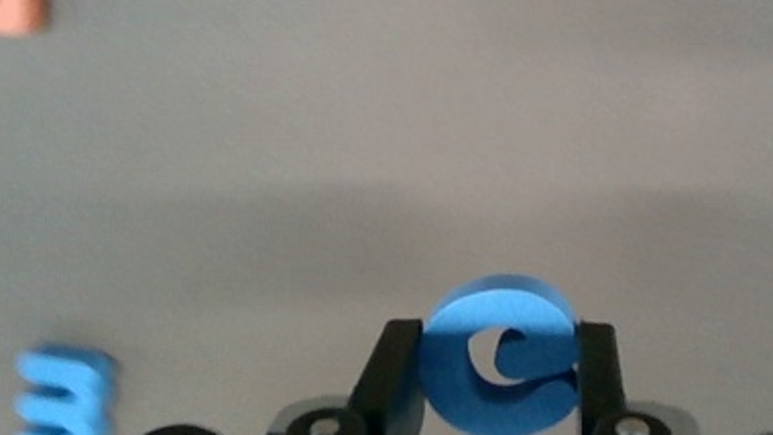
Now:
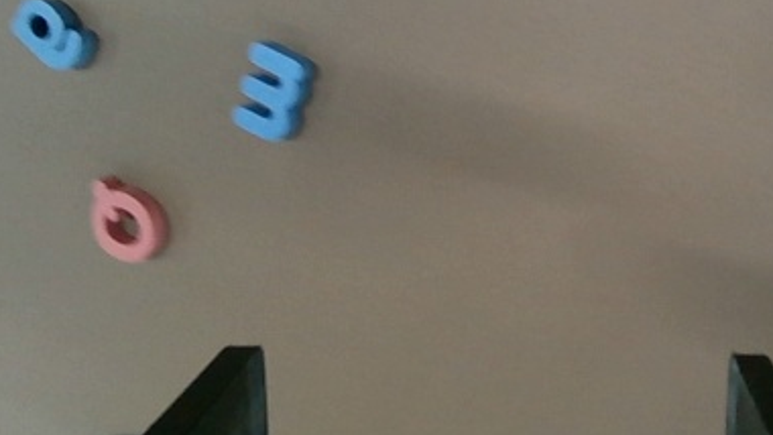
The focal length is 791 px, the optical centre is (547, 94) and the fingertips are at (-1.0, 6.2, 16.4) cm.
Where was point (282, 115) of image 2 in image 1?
[84, 431]
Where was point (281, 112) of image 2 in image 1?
[82, 428]
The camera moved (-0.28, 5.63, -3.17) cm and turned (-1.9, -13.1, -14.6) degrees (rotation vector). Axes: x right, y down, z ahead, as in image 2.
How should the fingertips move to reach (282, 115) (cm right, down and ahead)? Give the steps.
Match in image 1: (84, 431)
Lens distortion: small
Corrected for the turn = (84, 431) rotated by (1.9, 13.1, 14.6) degrees = (247, 276)
Shift in y = 276 − 115 = 161 px
Pixels from centre = 276 − 94 = 182 px
Depth = (focal length × move down − pixels from centre × move ahead) ÷ shift = (791 × 5.63 − 182 × (-3.17)) ÷ 161 = (4453.33 − (-576.94)) ÷ 161 = 5030.27 ÷ 161 = 31.2 cm
Right of the camera = (x − centre x) × depth ÷ focal length = (282 − 547) × 31.2 ÷ 791 = -10.5 cm
Down from the camera = (y − centre y) × depth ÷ focal length = (115 − 94) × 31.2 ÷ 791 = 0.8 cm
From the fingertips = (right, down, depth) − fingertips = (-10.5, 0.8, 31.2) − (-1.0, 6.2, 16.4) = (-9.5, -5.4, 14.8) cm
Is that point where the fingertips would close? no
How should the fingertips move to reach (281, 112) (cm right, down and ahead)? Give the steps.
Match in image 1: (82, 428)
Lens distortion: small
Corrected for the turn = (82, 428) rotated by (1.9, 13.1, 14.6) degrees = (246, 273)
Shift in y = 273 − 112 = 161 px
Pixels from centre = 273 − 94 = 179 px
Depth = (focal length × move down − pixels from centre × move ahead) ÷ shift = (791 × 5.63 − 179 × (-3.17)) ÷ 161 = (4453.33 − (-567.43)) ÷ 161 = 5020.76 ÷ 161 = 31.2 cm
Right of the camera = (x − centre x) × depth ÷ focal length = (281 − 547) × 31.2 ÷ 791 = -10.5 cm
Down from the camera = (y − centre y) × depth ÷ focal length = (112 − 94) × 31.2 ÷ 791 = 0.7 cm
From the fingertips = (right, down, depth) − fingertips = (-10.5, 0.7, 31.2) − (-1.0, 6.2, 16.4) = (-9.5, -5.5, 14.8) cm
Is that point where the fingertips would close? no
